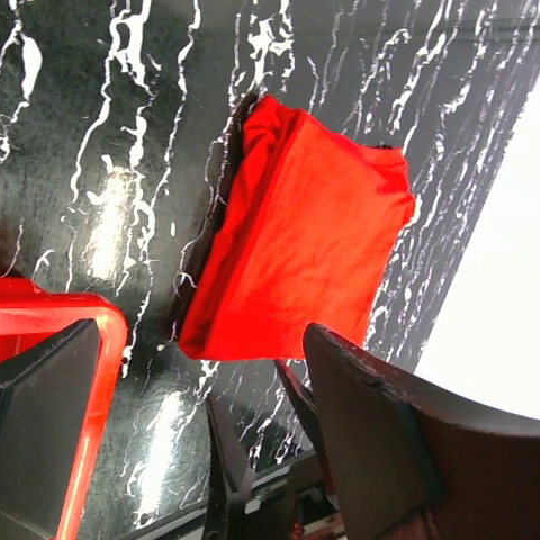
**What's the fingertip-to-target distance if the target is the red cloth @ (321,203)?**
0.246 m.

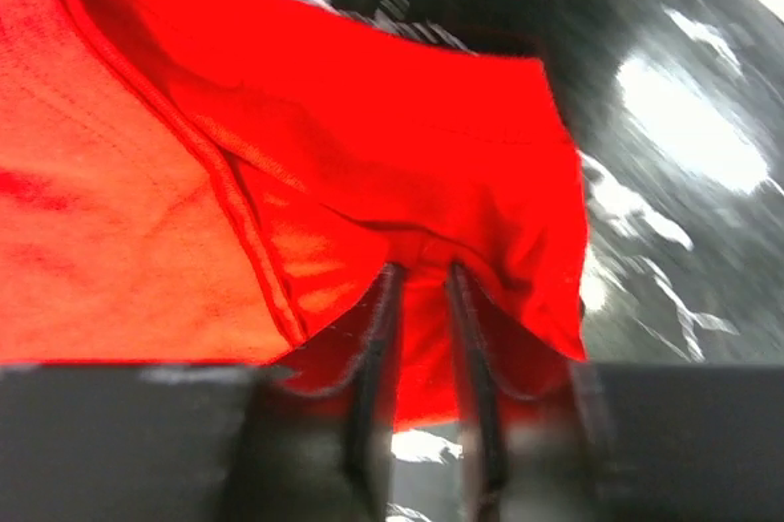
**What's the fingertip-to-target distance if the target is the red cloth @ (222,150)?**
0.066 m.

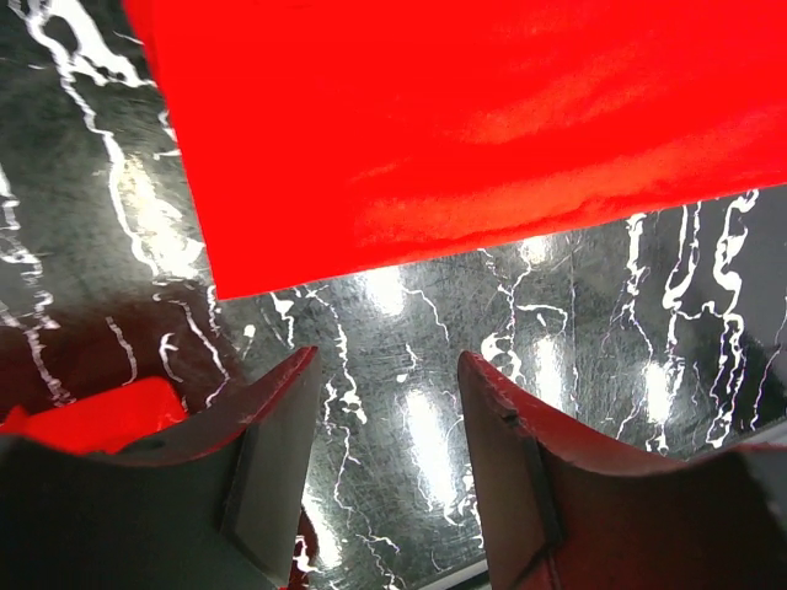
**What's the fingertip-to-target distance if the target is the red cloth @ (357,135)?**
0.108 m.

